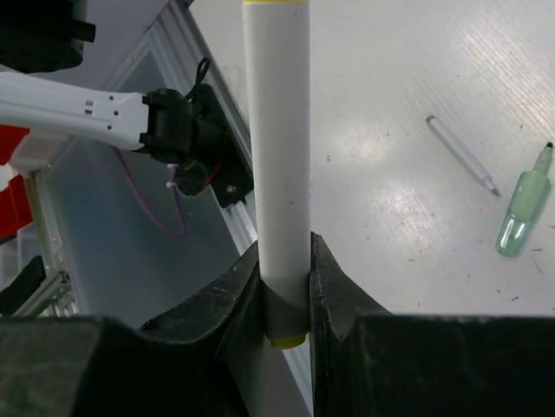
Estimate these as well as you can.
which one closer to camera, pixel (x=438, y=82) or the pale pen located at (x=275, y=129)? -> the pale pen located at (x=275, y=129)
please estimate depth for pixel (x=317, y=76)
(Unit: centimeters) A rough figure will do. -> 55cm
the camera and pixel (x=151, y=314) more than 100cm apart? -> no
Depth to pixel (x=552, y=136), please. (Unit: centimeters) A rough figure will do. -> 38cm
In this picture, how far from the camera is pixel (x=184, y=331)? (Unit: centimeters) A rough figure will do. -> 7cm
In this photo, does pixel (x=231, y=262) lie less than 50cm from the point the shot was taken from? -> no
